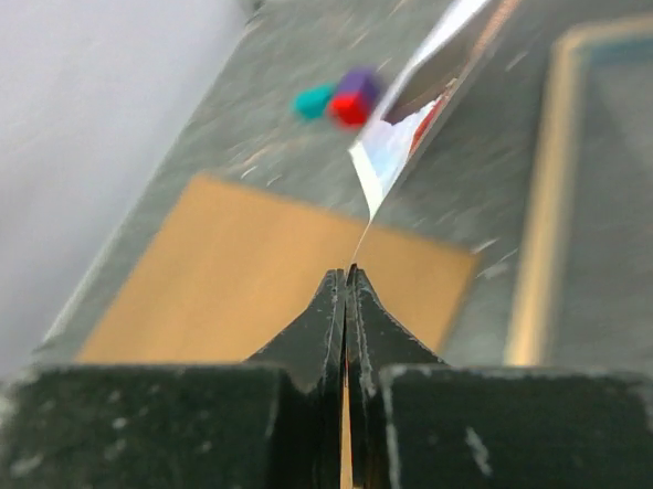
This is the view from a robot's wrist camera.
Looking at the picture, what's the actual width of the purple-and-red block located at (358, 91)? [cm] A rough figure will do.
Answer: Around 5 centimeters.
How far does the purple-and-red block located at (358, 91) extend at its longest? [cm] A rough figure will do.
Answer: Around 7 centimeters.
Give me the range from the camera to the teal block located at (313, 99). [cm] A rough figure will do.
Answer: Around 55 centimeters.
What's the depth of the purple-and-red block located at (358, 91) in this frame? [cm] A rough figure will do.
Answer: Around 51 centimeters.
